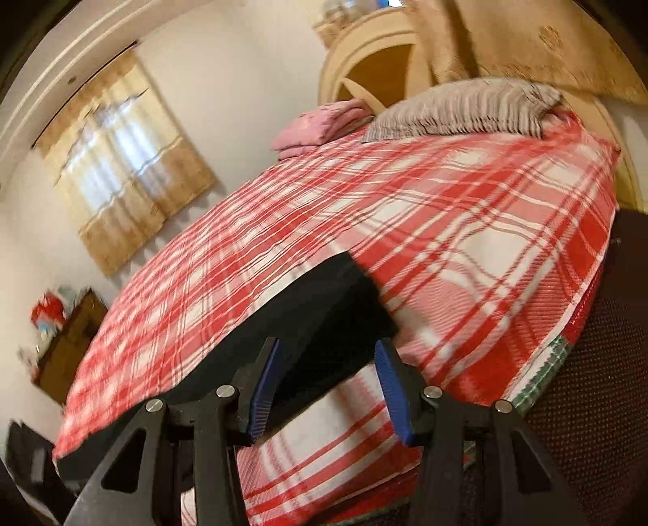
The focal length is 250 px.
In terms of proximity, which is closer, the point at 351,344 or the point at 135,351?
the point at 351,344

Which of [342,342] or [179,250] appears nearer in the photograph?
[342,342]

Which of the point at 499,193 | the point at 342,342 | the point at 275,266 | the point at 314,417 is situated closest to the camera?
the point at 314,417

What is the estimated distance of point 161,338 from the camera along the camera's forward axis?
41.1 cm

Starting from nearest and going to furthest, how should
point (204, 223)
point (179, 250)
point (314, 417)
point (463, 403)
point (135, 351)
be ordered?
point (463, 403)
point (314, 417)
point (135, 351)
point (179, 250)
point (204, 223)

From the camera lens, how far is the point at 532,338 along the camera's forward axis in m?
0.108

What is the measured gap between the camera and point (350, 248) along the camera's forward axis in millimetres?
270

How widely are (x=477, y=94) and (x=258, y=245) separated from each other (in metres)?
0.632

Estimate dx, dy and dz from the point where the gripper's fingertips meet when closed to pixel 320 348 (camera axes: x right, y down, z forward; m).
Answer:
(-0.005, 0.007, 0.023)

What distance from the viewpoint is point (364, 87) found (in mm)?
1032

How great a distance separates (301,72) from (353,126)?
89.0 centimetres

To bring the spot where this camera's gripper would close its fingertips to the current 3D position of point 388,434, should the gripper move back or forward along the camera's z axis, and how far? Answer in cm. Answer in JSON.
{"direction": "back", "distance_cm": 2.4}

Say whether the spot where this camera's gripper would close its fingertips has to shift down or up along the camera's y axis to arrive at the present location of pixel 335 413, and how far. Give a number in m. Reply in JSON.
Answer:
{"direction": "down", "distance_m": 0.039}

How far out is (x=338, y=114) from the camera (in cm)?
103.8

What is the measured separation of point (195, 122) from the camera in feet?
5.667

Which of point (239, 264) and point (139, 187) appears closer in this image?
point (239, 264)

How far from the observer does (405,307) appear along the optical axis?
0.154 meters

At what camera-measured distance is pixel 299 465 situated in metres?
0.113

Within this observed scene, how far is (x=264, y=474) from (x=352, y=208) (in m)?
0.368

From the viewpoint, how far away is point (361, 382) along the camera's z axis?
0.426 feet

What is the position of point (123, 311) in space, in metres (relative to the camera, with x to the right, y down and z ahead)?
(-0.837, 0.135, 0.767)

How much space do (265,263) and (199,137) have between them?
7.164ft

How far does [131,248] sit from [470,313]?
8.736 feet

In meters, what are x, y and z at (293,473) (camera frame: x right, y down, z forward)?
(-0.019, 0.114, 0.112)

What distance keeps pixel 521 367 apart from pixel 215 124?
2.541 metres

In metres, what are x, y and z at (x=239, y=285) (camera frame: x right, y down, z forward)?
(-0.145, 0.012, 0.399)

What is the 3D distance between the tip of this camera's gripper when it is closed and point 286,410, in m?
0.054
